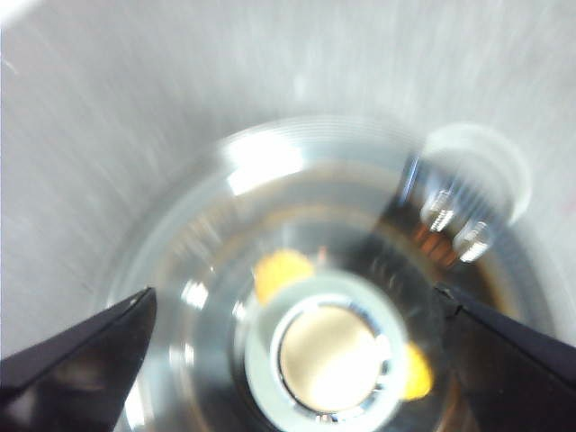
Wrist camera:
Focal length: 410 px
Prompt: How much depth separates the point at (538, 375) from the point at (260, 79)?
Response: Around 12.9 inches

Prompt: What's the distance from my viewpoint to the point at (59, 64)?
Response: Around 16.8 inches

Prompt: Between the point at (99, 77) and the point at (183, 26), what's the distance?
Response: Around 4.0 inches

Prompt: From this vantage point, how far off is the point at (99, 77)?
Response: Around 16.6 inches

Prompt: Please report the distance between the lens and the point at (177, 156).
Response: Around 15.5 inches

Prompt: How far back from the lens is the point at (183, 26)?
Response: Around 16.9 inches

